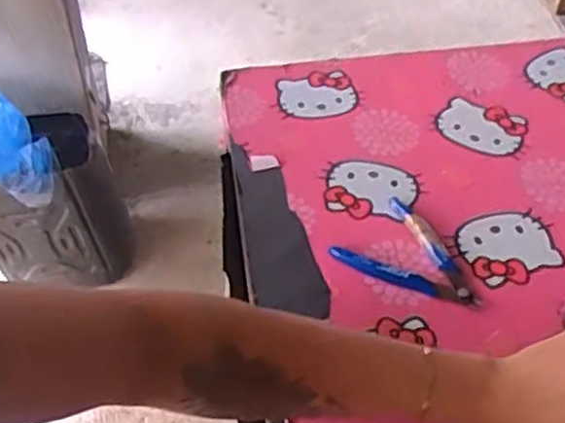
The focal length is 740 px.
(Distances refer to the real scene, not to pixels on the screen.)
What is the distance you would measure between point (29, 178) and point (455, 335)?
1080mm

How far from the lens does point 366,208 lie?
25.92 inches

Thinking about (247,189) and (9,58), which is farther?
(9,58)

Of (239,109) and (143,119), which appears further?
(143,119)

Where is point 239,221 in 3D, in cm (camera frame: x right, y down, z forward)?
(-3.9, 0.9, 66.8)

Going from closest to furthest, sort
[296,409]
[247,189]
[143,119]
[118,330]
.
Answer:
[118,330] → [296,409] → [247,189] → [143,119]

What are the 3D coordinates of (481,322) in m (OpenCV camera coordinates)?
(0.151, 0.084, 0.571)

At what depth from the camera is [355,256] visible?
61.1cm

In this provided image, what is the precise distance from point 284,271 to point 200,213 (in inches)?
52.11

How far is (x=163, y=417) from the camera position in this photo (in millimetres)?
1458

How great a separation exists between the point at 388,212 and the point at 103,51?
1.989 meters

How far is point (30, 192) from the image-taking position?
1429 mm

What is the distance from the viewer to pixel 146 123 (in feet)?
7.155

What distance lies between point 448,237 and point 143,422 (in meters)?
1.007

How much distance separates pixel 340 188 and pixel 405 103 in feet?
0.449

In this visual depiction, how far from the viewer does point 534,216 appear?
2.141 ft

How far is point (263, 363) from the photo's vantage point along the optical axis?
44.0 centimetres

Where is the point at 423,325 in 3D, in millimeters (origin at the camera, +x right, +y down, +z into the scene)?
(108, 87, 573)

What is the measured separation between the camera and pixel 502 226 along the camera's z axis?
0.641 m

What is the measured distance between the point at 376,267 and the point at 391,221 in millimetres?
56

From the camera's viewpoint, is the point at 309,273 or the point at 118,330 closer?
the point at 118,330

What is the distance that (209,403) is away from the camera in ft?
1.478

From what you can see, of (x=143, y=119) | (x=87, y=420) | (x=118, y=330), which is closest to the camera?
(x=118, y=330)
